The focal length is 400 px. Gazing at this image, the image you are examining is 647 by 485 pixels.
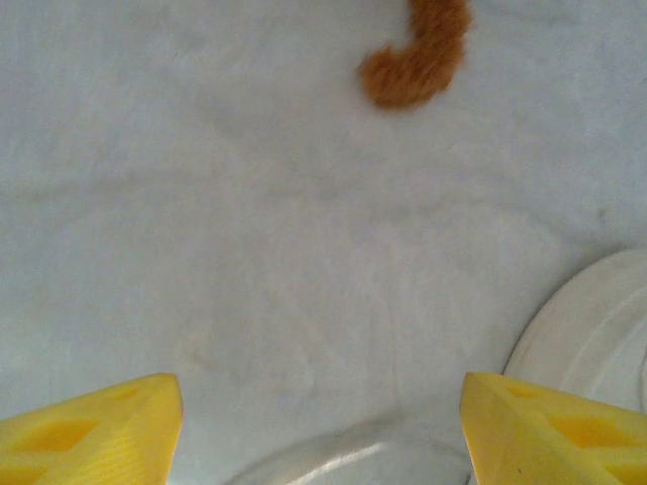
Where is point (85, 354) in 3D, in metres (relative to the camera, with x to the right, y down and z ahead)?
(-0.096, 0.046, 0.162)

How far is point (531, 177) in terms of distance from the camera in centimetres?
21.1

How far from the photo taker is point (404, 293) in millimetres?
193

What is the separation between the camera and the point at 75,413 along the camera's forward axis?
7.2 centimetres

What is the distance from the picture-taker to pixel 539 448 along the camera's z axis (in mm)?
63

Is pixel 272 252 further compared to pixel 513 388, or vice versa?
pixel 272 252

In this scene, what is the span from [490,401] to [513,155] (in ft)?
0.548

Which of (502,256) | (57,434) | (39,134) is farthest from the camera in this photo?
(502,256)

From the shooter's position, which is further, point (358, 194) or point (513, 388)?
point (358, 194)

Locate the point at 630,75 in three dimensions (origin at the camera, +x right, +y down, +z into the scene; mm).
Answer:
(181, -98, 228)

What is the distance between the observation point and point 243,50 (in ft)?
0.593

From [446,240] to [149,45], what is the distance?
0.540 ft

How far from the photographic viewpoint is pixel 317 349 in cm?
18.3

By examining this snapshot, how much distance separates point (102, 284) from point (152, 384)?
100mm

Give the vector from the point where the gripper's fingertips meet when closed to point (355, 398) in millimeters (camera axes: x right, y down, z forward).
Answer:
(17, 38, 93)

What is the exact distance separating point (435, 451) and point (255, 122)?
0.180 meters

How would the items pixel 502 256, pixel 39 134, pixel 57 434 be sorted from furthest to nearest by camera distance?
pixel 502 256, pixel 39 134, pixel 57 434

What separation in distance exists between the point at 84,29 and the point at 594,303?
261 mm

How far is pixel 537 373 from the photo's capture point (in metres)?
0.187

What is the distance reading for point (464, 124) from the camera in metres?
0.204

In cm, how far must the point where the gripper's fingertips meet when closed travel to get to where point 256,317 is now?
9.0

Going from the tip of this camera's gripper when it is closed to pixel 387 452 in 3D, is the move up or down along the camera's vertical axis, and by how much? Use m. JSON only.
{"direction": "down", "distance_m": 0.065}

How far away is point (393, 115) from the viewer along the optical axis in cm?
19.5

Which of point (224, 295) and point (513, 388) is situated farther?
point (224, 295)

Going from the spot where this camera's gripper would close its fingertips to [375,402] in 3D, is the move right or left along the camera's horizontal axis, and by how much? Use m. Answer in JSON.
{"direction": "right", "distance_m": 0.027}

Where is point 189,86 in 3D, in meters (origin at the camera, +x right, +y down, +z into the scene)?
(-0.057, -0.070, 0.175)

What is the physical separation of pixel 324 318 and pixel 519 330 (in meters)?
0.105
